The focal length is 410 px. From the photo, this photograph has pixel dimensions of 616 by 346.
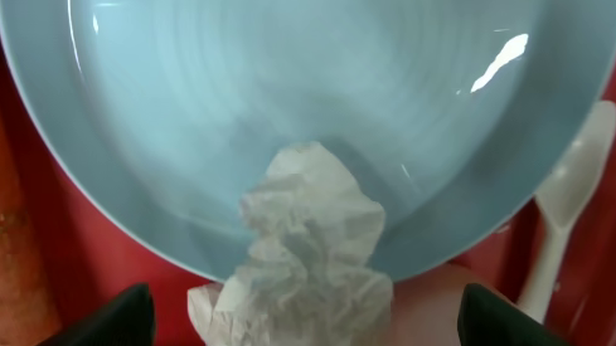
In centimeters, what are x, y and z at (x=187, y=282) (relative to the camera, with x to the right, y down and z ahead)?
(-4.9, 4.5, 16.8)

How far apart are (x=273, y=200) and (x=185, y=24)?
0.207ft

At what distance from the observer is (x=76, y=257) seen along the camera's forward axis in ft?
0.51

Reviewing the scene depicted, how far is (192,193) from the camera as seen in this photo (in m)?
0.15

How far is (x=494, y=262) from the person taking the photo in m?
0.19

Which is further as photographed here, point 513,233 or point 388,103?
point 513,233

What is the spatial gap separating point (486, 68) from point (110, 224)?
0.15 meters

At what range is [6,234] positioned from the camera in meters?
0.13

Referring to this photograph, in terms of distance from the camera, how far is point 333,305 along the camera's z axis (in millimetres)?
136

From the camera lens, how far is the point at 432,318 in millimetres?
153

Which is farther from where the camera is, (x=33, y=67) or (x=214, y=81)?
(x=214, y=81)

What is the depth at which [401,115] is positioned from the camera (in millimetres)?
151

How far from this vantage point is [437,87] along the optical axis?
5.84 inches

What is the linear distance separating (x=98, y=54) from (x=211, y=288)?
0.292 feet

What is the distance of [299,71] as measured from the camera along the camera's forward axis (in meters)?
0.14

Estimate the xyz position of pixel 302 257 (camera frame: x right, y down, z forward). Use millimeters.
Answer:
(-2, 28, 137)

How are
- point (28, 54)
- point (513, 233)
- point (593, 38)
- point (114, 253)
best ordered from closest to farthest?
point (28, 54) < point (593, 38) < point (114, 253) < point (513, 233)

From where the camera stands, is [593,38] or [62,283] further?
[62,283]

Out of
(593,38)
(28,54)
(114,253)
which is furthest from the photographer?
(114,253)

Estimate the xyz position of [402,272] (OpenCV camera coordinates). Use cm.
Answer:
(3.6, 3.8, 15.7)

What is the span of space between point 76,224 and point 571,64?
0.19m

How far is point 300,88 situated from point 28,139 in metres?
0.09

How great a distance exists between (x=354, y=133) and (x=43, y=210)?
0.12 m
